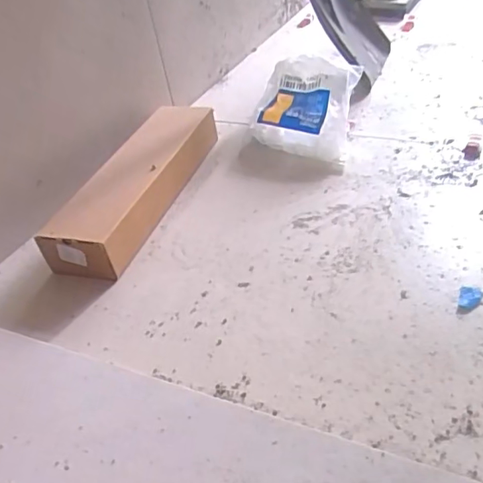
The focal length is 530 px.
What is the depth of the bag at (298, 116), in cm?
94.7
